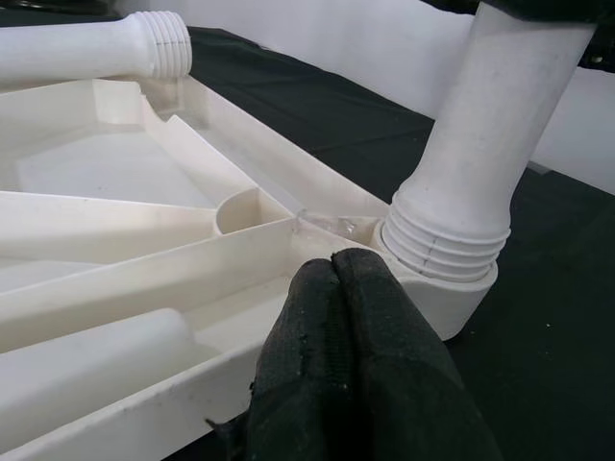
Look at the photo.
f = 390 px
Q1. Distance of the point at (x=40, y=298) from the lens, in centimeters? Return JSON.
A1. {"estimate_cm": 13.4}

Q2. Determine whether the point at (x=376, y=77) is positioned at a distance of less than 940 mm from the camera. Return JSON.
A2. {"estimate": true}

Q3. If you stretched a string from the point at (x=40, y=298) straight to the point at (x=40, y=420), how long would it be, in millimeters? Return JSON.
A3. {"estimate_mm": 46}

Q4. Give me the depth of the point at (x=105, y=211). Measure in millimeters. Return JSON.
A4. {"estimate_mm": 182}

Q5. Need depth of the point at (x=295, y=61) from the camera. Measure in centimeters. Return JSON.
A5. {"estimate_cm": 65.5}

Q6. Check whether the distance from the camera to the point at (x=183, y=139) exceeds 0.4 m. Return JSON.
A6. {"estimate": false}

